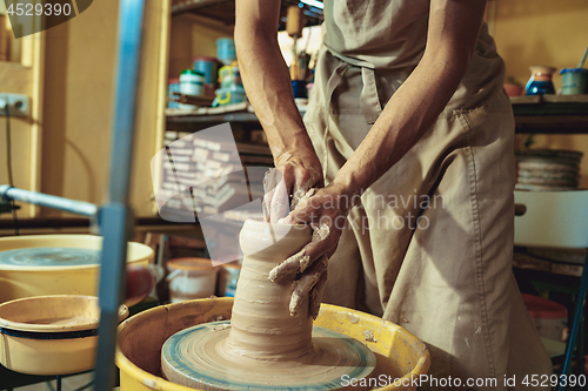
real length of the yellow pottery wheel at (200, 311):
53.0 cm
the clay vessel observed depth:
102.2 cm
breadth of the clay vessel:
11.2 cm
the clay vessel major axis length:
21.4 cm
